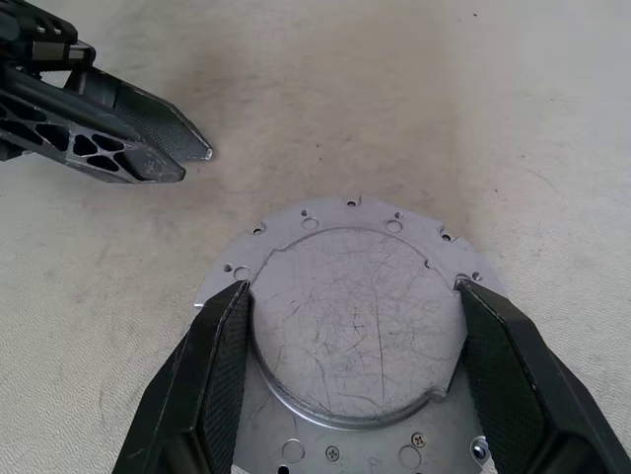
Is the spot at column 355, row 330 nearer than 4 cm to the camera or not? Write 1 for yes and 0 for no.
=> 0
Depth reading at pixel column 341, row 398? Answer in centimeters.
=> 8.5
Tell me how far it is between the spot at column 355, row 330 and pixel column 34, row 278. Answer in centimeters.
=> 15.1
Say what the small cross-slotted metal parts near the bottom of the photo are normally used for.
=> Fastening parts together
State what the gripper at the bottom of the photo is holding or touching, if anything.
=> A scratched, round silver-grey metal part
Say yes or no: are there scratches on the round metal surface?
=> Yes
